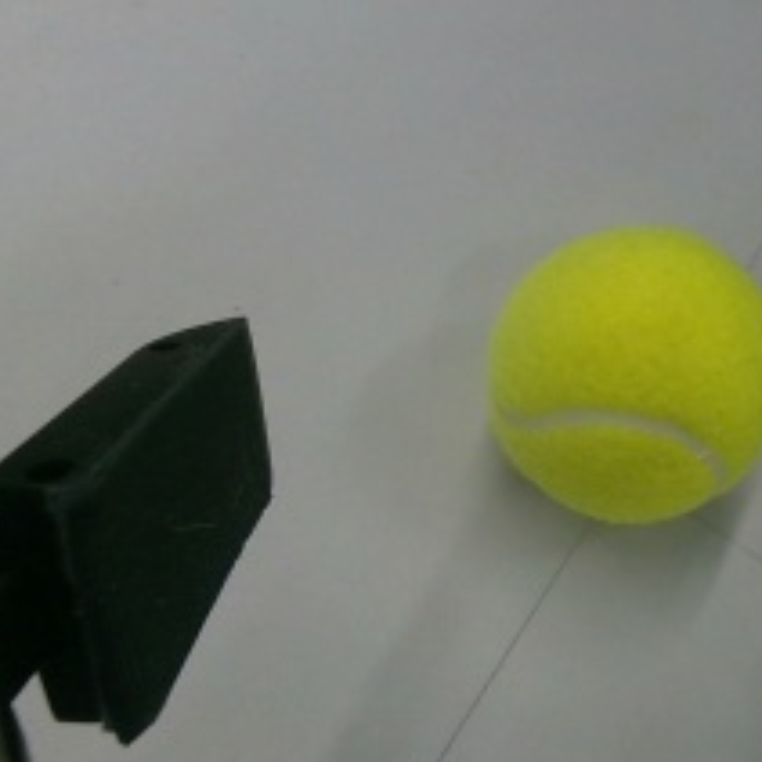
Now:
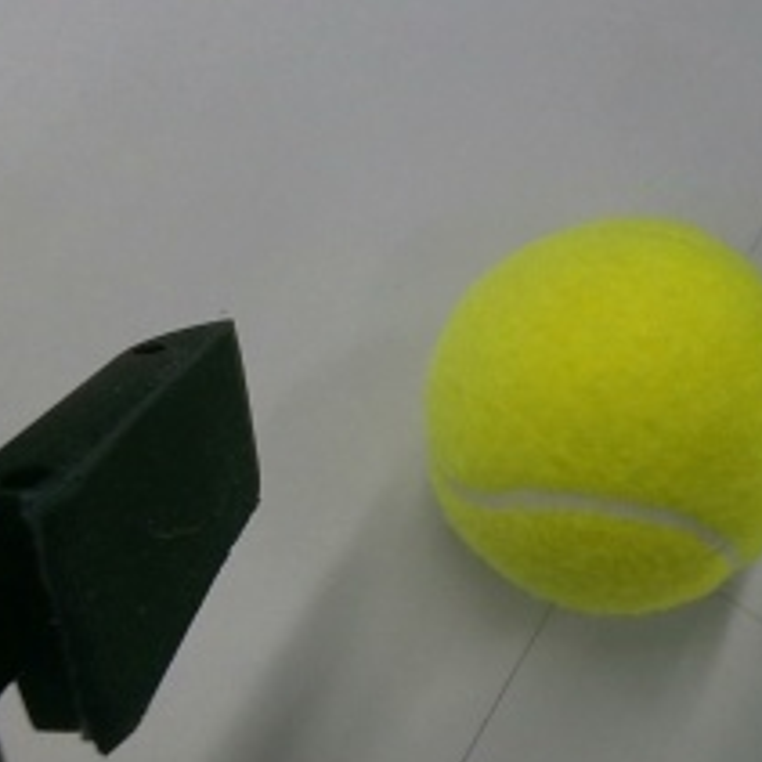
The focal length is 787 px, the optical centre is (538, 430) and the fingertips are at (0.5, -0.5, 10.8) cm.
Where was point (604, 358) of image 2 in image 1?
[620, 313]
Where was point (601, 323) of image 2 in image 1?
[618, 290]
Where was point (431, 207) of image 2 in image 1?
[486, 231]
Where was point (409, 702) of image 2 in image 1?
[469, 599]
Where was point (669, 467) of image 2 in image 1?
[667, 390]
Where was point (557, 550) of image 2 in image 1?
[586, 456]
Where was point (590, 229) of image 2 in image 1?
[612, 230]
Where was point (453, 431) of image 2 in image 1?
[509, 374]
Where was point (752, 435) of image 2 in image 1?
[728, 370]
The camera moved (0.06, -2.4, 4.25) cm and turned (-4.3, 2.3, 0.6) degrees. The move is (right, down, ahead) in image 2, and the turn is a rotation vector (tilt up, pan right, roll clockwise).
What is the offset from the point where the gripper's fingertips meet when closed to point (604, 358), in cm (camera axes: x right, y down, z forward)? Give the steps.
Same point in image 1: (620, 313)
Lens distortion: small
Corrected for the turn = (620, 313) rotated by (4.3, -2.3, -0.6) degrees = (588, 252)
Shift in y = 252 - 358 = -106 px
Pixels from centre = 252 - 430 = -178 px
Depth = (focal length * move down - pixels from centre * move ahead) / shift = (787 * (-2.4) - (-178) * 4.25) / (-106) = (-1888.8 - (-756.5)) / (-106) = -1132.3 / (-106) = 10.7 cm
Right of the camera = (x - centre x) * depth / focal length = (604 - 538) * 10.7 / 787 = 0.9 cm
Down from the camera = (y - centre y) * depth / focal length = (358 - 430) * 10.7 / 787 = -1.0 cm
From the fingertips = (right, down, depth) - fingertips = (0.9, -1.0, 10.7) - (0.5, -0.5, 10.8) = (0.4, -0.5, -0.1) cm
Between the fingers? yes
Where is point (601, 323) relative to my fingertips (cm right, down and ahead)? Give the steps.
Same point in image 1: (618, 290)
Lens distortion: small
Corrected for the turn = (618, 290) rotated by (4.3, -2.3, -0.6) degrees = (585, 228)
Shift in y = 228 - 323 = -95 px
Pixels from centre = 228 - 430 = -202 px
Depth = (focal length * move down - pixels from centre * move ahead) / shift = (787 * (-2.4) - (-202) * 4.25) / (-95) = (-1888.8 - (-858.5)) / (-95) = -1030.3 / (-95) = 10.8 cm
Right of the camera = (x - centre x) * depth / focal length = (601 - 538) * 10.8 / 787 = 0.9 cm
Down from the camera = (y - centre y) * depth / focal length = (323 - 430) * 10.8 / 787 = -1.5 cm
From the fingertips = (right, down, depth) - fingertips = (0.9, -1.5, 10.8) - (0.5, -0.5, 10.8) = (0.4, -1.0, 0.0) cm
Between the fingers? yes
